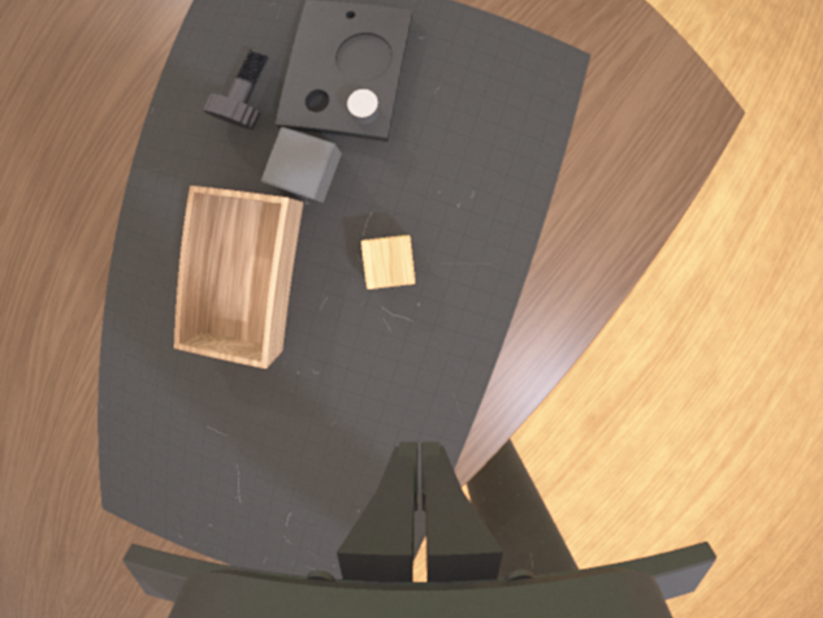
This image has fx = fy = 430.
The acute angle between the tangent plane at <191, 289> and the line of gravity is 0 degrees.
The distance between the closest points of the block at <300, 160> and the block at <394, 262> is 4 centimeters.
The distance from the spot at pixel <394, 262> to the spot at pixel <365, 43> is 15 centimeters.
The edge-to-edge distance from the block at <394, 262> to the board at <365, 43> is 7 centimeters.
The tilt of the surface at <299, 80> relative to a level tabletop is 0 degrees.
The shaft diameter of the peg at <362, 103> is 2 centimeters.
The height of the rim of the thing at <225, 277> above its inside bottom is 4 centimeters.
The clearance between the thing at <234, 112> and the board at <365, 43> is 1 centimeter.
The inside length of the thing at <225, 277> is 10 centimeters.
